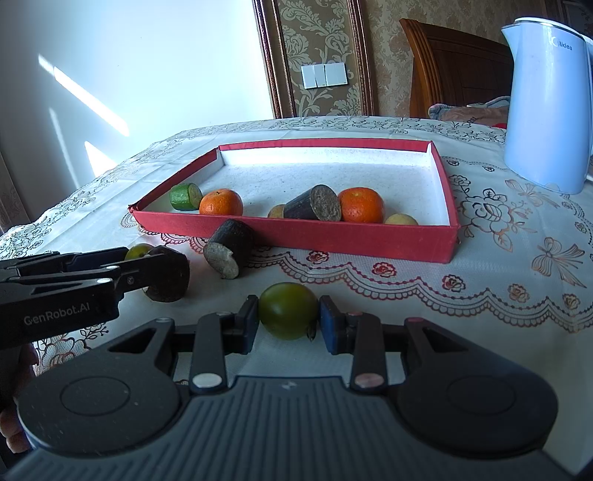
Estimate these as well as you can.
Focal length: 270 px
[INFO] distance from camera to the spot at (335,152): 35.3 centimetres
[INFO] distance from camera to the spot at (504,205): 22.3 centimetres
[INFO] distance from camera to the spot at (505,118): 83.7 centimetres
